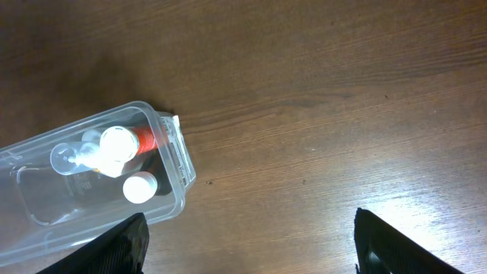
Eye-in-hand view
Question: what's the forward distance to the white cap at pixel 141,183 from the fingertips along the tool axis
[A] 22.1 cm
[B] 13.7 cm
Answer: B

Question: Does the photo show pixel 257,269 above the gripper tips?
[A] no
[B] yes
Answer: A

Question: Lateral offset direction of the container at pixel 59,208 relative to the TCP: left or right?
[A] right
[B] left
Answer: B

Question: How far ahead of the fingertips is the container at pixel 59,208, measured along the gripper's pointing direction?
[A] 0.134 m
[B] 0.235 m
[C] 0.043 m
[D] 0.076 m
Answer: B

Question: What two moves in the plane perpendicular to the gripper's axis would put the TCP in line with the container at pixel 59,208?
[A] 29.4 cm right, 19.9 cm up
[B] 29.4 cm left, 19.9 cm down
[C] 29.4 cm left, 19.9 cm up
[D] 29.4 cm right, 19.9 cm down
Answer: B

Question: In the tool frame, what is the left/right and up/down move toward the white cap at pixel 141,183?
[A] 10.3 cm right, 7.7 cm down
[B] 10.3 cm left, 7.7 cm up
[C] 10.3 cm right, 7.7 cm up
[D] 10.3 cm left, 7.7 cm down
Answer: D

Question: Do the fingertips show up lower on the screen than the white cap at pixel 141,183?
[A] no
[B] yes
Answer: B

